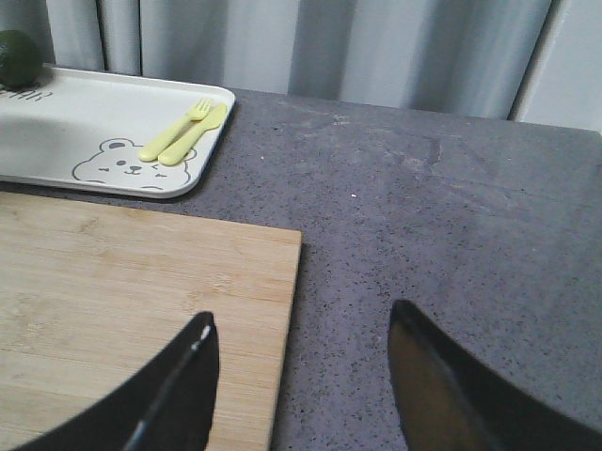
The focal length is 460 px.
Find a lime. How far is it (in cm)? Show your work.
Location: (20, 52)
Edge pixels: (21, 31), (21, 86)
Size in the image = 86 - 31 = 55 px
Real size ≈ 6.9 cm
Distance from the camera = focal length × real size / size in the image = 460 × 6.9 / 55 = 57.7 cm
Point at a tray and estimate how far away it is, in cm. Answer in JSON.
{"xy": [73, 131], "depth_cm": 52.9}
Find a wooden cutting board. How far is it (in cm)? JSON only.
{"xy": [103, 282], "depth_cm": 33.3}
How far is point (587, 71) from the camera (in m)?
0.618
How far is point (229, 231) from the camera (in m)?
0.388
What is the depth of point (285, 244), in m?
0.381
